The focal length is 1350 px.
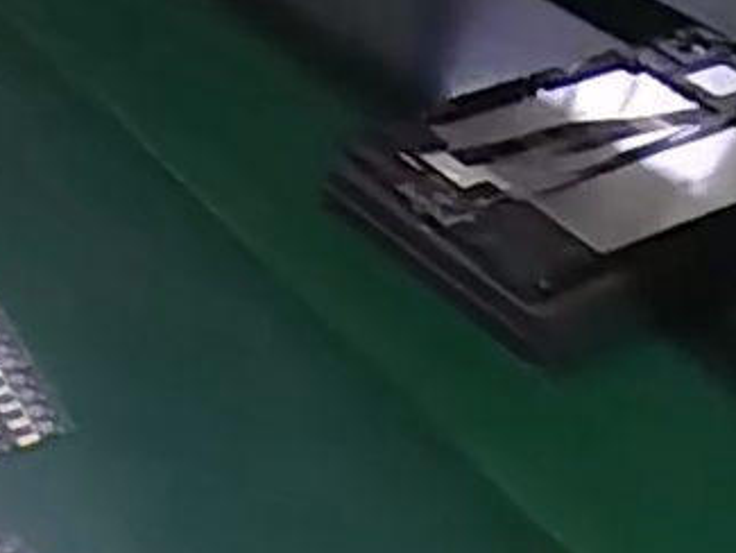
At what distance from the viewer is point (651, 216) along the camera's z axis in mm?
598

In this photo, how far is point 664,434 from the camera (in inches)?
19.28

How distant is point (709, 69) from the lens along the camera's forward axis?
2.367 feet

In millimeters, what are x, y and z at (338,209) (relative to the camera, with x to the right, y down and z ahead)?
(-13, -30, 605)

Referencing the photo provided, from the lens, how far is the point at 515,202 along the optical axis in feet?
1.942

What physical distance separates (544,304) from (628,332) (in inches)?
1.38

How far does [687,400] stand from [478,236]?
0.366 ft

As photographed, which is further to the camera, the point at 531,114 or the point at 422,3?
the point at 422,3

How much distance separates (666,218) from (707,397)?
111 millimetres

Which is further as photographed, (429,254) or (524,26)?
(524,26)

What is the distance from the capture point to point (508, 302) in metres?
0.543

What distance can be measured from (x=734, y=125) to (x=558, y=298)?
0.571ft

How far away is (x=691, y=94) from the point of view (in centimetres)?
68.9

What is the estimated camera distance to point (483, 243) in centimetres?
55.9

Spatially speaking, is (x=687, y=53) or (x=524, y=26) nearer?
(x=687, y=53)

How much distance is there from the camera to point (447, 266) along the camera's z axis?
56.3cm

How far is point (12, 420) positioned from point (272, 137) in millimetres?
202

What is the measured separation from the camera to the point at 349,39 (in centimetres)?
97.1

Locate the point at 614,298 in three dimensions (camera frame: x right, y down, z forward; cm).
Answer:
(9.9, 0.9, 53.4)

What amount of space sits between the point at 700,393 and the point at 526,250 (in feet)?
0.309

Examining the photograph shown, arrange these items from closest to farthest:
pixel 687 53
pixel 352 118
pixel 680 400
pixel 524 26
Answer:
pixel 680 400, pixel 352 118, pixel 687 53, pixel 524 26

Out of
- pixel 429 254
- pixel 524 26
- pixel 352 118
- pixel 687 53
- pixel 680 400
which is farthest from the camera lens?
pixel 524 26

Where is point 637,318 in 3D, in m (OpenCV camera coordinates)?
(0.107, 0.017, 0.532)
